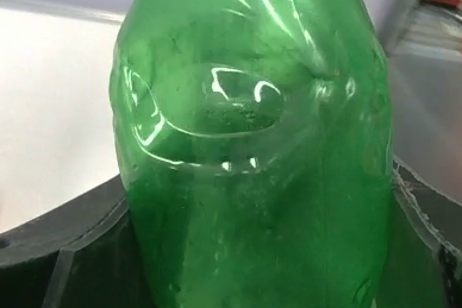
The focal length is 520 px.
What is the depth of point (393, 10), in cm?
89.9
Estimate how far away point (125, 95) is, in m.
0.09
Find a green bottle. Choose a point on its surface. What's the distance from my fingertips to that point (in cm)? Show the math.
Where the fingertips would meet: at (278, 152), depth ~ 14.9 cm
Green bottle: at (251, 93), depth ~ 8.2 cm
Forward = object depth - fingertip depth = 8.2 - 14.9 = -6.7 cm
Right of the fingertips ~ -0.2 cm
Down from the fingertips ~ -1.7 cm
Total distance = sqrt(forward**2 + right**2 + down**2) = sqrt((-6.7)**2 + (-0.2)**2 + (-1.7)**2) = 6.9 cm
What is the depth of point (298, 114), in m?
0.08
